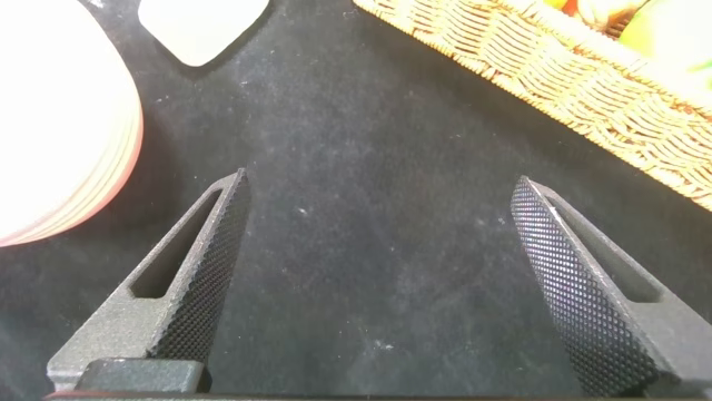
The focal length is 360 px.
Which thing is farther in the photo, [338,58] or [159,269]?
[338,58]

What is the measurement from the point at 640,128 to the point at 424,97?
0.405ft

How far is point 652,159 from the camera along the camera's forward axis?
0.697ft

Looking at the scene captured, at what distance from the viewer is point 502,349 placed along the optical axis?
0.21 metres

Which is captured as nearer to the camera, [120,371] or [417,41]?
[120,371]

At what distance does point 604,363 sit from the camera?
78 mm

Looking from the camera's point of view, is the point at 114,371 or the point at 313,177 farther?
the point at 313,177

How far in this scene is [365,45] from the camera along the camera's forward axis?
10.03 inches

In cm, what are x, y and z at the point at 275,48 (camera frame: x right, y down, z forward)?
(-5.6, -11.2, 25.8)

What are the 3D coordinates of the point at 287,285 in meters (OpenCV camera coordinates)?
(-0.040, 0.050, 0.221)

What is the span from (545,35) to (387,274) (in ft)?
0.51

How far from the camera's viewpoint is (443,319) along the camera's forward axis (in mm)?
211

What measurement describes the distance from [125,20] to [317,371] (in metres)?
0.29

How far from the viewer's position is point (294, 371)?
20.9 cm

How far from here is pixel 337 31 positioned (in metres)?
0.26

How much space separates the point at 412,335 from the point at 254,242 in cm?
11.1

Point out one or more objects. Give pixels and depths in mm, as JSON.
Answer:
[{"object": "bowl", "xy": [56, 134], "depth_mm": 175}]

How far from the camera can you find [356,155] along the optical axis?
0.24 metres
